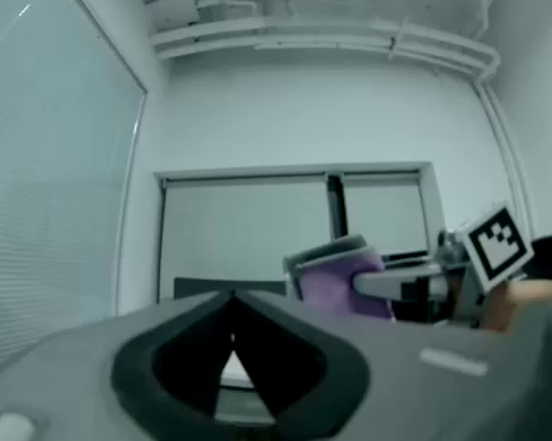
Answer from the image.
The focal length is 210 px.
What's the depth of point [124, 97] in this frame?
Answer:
106.7 cm or so.
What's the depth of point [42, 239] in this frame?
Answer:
58.2 cm or so.
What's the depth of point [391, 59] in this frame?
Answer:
188.1 cm or so.
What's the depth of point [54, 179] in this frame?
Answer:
62.3 cm or so.
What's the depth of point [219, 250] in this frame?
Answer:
159.2 cm or so.
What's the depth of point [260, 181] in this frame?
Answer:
172.6 cm or so.
